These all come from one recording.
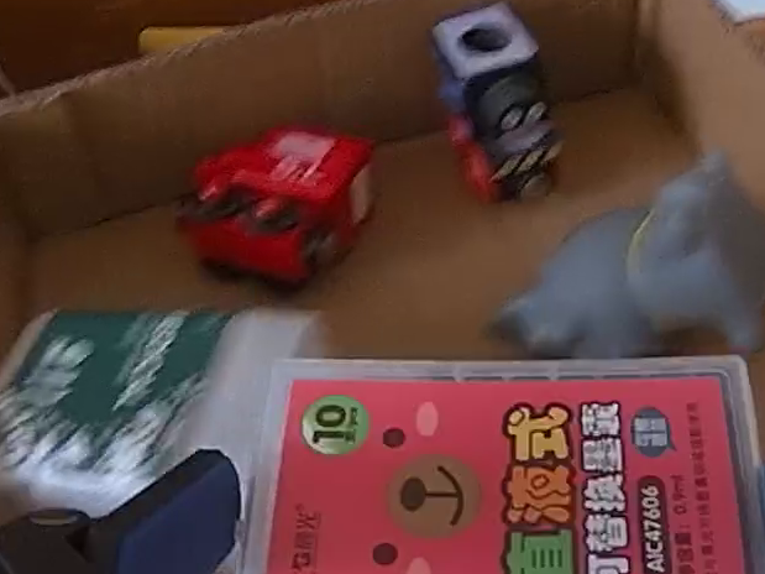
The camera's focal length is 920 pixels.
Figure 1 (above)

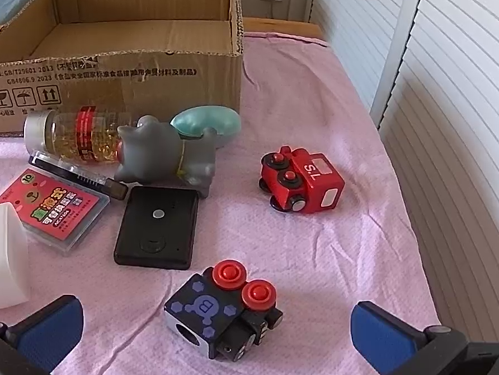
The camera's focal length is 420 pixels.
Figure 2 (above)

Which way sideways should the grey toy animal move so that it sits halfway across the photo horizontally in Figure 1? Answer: Left.
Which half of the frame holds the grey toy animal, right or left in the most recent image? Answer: Left.
